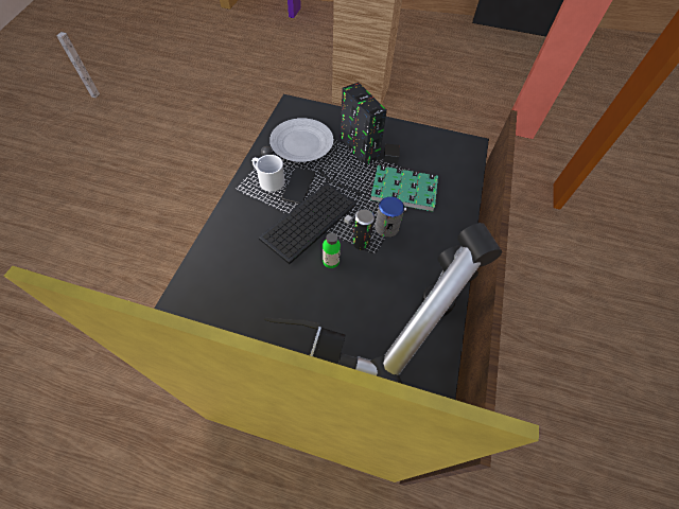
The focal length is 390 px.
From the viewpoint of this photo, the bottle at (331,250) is 1.06 meters away.
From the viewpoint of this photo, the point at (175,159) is 2.51 meters away.
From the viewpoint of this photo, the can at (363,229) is 1.08 meters away.
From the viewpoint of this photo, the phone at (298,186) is 1.28 meters away.
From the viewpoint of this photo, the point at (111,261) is 2.09 meters away.
